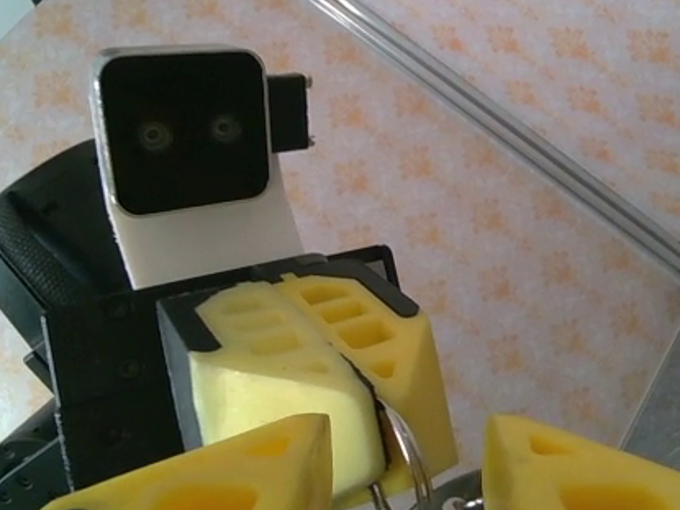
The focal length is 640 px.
Question: The point at (430, 373) and the point at (546, 274): which one is nearer to the camera?
Answer: point at (430, 373)

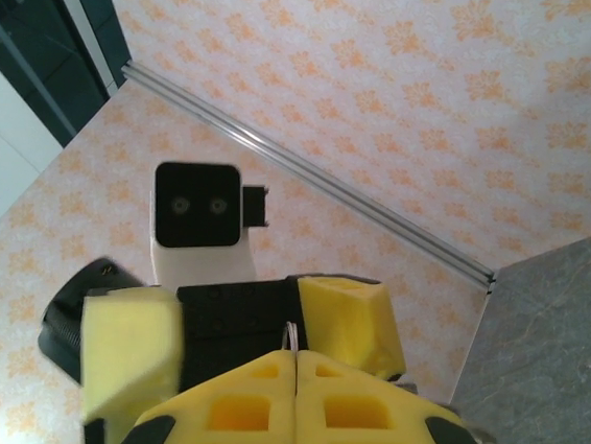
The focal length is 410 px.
Question: The point at (74, 300) and the point at (25, 29): which one is nearer to the camera?
Answer: point at (74, 300)

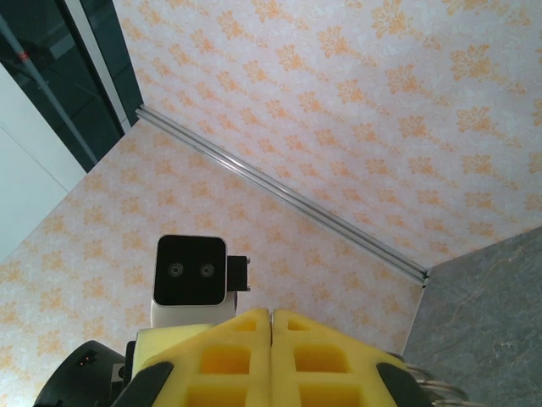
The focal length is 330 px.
Question: The point at (55, 140) and the point at (439, 365): which one is nearer to the camera?
Answer: point at (439, 365)

